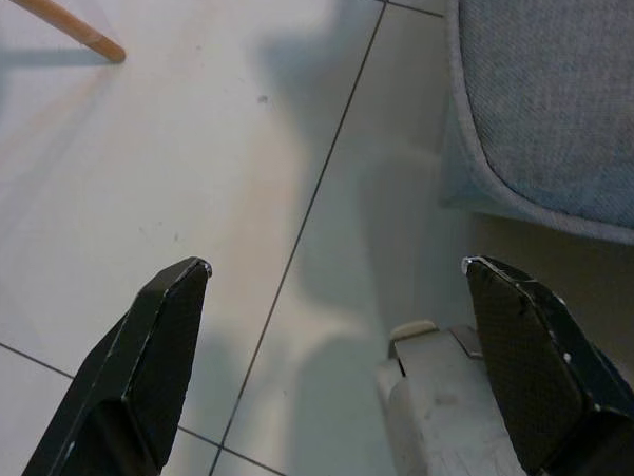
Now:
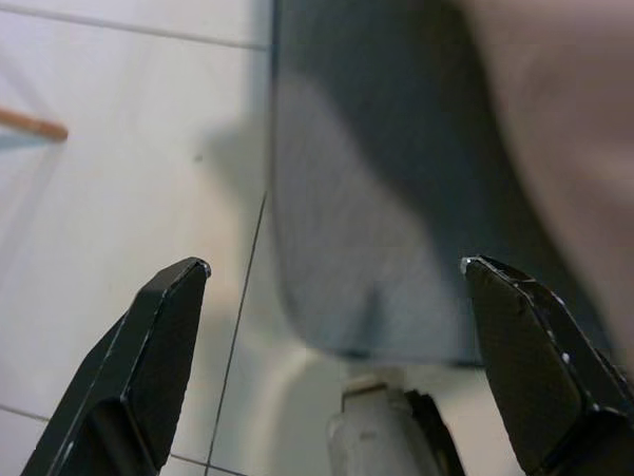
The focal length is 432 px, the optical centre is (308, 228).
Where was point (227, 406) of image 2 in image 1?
[257, 378]
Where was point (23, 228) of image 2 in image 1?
[62, 150]
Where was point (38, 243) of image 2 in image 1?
[75, 168]
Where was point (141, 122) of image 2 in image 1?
[205, 53]
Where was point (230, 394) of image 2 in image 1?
[263, 364]
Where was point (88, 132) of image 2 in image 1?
[146, 57]
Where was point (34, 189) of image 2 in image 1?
[80, 110]
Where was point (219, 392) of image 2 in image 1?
[251, 360]
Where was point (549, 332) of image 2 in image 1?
on the gripper
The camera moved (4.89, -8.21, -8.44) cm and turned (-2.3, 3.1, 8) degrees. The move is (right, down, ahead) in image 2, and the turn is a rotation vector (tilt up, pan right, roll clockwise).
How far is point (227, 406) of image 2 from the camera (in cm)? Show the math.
Same point in image 1: (257, 378)
Lens distortion: small
With the camera's turn undone = (257, 378) rotated by (2.3, -3.1, -8) degrees = (254, 367)
Shift in y = 367 - 406 = -39 px
Pixels from centre = 367 - 228 = 139 px
Depth = (focal length * move down - pixels from centre * move ahead) / shift = (432 * (-8.21) - 139 * (-8.44)) / (-39) = (-3546.72 - (-1173.16)) / (-39) = -2373.56 / (-39) = 60.9 cm
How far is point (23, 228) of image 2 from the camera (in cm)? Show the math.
Same point in image 1: (62, 150)
Lens distortion: small
With the camera's turn undone = (62, 150) rotated by (2.3, -3.1, -8) degrees = (18, 167)
Shift in y = 167 - 228 = -61 px
Pixels from centre = 167 - 228 = -61 px
Depth = (focal length * move down - pixels from centre * move ahead) / shift = (432 * (-8.21) - (-61) * (-8.44)) / (-61) = (-3546.72 - 514.84) / (-61) = -4061.56 / (-61) = 66.6 cm
